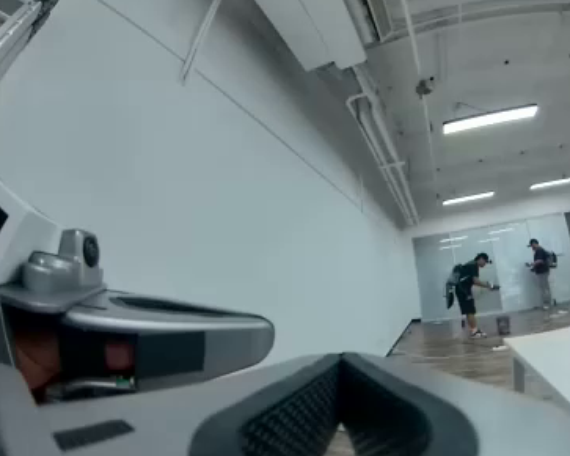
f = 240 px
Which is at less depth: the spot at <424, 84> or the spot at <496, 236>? The spot at <424, 84>
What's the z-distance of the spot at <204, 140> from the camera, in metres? Approx. 1.14m
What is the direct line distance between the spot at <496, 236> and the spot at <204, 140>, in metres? Approx. 6.27m
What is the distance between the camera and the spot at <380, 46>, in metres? Approx. 1.93m
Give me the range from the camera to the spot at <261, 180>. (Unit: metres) Approx. 1.45m
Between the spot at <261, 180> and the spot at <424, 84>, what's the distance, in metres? Approx. 1.73m
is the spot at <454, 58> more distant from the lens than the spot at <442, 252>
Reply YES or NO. NO
